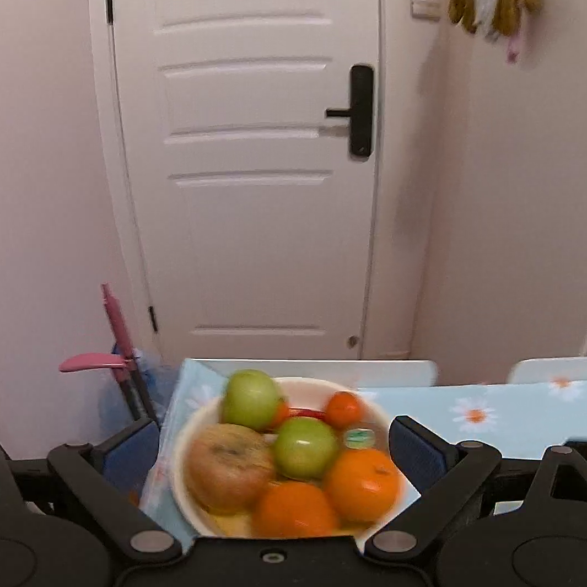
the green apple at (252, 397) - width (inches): 1.8
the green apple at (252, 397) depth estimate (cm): 33.7
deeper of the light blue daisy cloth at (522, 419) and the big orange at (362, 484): light blue daisy cloth
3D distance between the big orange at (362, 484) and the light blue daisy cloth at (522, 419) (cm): 24.4
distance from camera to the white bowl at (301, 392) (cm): 41.2
